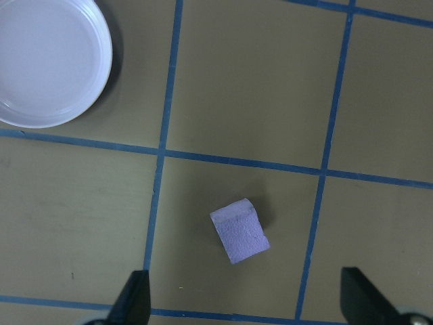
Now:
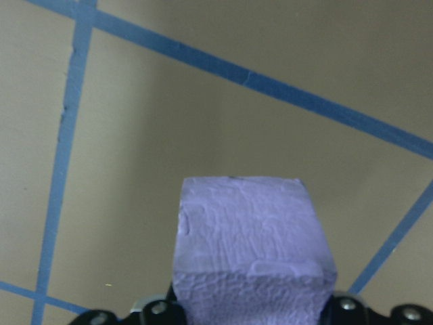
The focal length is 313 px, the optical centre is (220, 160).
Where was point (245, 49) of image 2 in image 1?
[225, 150]
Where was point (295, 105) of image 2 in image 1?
[250, 166]
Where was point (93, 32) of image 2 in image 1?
[165, 158]
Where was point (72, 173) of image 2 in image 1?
[159, 223]
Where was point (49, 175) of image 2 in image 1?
[147, 228]
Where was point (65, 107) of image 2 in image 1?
[154, 191]
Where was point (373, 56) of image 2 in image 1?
[273, 141]
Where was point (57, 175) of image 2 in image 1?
[151, 227]
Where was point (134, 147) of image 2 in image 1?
[187, 203]
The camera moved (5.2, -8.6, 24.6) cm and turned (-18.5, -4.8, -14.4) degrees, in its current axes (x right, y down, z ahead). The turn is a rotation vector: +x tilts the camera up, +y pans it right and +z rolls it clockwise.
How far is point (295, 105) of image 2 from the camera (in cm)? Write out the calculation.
In image 1: (250, 166)
Lens distortion: small
Without the rotation = (250, 166) rotated by (18.5, 4.8, 14.4) degrees = (289, 74)
Disparity in y = 74 - 105 = -31 px
Pixels from centre = 74 - 160 = -86 px
Depth = (focal length · move down - pixels from centre · move ahead) / disparity = (313 · (-8.6) - (-86) · 24.6) / (-31) = (-2691.8 - (-2115.6)) / (-31) = -576.2 / (-31) = 18.6 cm
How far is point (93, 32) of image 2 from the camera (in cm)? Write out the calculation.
In image 1: (165, 158)
Lens distortion: small
Without the rotation = (165, 158) rotated by (18.5, 4.8, 14.4) degrees = (205, 43)
Disparity in x = 205 - 93 = 112 px
Pixels from centre = 205 - 220 = -15 px
Depth = (focal length · move right - pixels from centre · move ahead) / disparity = (313 · 5.2 - (-15) · 24.6) / 112 = (1627.6 - (-369)) / 112 = 1996.6 / 112 = 17.8 cm
